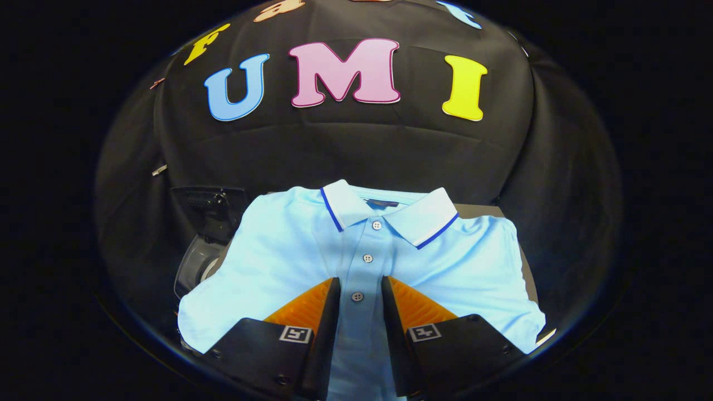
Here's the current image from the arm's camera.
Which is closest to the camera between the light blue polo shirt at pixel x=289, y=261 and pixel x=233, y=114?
the light blue polo shirt at pixel x=289, y=261

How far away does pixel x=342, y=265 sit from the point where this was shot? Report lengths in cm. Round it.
16 centimetres

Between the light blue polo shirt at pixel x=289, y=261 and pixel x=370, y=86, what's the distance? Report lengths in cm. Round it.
56 centimetres

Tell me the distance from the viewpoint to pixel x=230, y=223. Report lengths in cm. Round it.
37 centimetres

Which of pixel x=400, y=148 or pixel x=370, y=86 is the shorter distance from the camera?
pixel x=370, y=86

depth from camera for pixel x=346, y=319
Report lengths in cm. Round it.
11 centimetres

